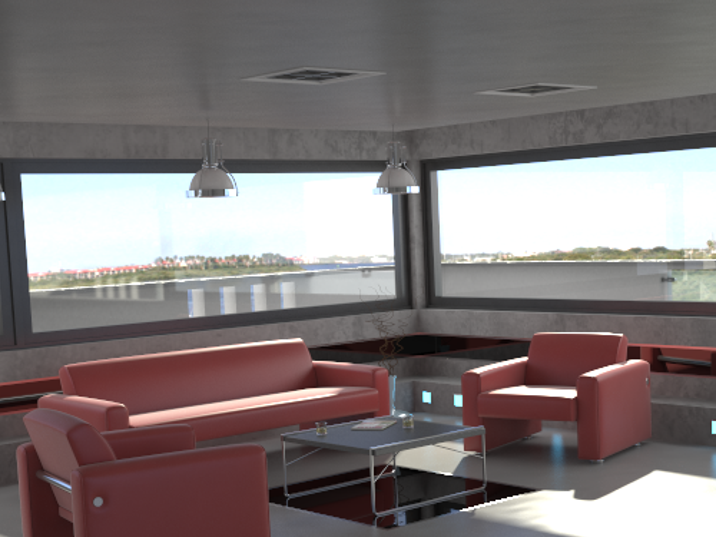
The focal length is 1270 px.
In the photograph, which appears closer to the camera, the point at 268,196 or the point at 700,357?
the point at 700,357

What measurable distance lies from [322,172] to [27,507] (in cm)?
567

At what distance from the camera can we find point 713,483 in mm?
8380

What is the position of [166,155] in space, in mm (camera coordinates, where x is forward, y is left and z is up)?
(10966, 1613, 950)

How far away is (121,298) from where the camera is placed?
35.6 feet

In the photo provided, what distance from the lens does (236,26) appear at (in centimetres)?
522

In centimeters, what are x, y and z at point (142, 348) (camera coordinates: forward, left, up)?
(1079, 181, -68)

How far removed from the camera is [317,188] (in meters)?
12.2

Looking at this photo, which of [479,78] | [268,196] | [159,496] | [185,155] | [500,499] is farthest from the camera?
[268,196]

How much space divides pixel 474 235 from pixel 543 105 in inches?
129

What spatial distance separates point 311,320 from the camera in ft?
39.3

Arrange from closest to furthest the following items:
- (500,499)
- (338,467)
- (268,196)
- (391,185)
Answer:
(500,499) < (338,467) < (391,185) < (268,196)

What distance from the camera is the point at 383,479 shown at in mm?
9106

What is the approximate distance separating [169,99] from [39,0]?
11.2 feet

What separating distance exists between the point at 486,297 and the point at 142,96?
17.8 ft

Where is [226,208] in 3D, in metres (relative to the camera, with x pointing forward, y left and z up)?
(11.53, 1.17, 0.53)

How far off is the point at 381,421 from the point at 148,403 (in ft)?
6.40

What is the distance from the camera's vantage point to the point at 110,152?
10.6 metres

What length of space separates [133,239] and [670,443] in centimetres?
478

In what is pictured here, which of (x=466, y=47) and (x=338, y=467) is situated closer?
(x=466, y=47)

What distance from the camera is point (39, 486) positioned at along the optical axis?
723cm

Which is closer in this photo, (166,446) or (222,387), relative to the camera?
(166,446)

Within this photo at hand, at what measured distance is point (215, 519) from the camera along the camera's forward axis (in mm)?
6687
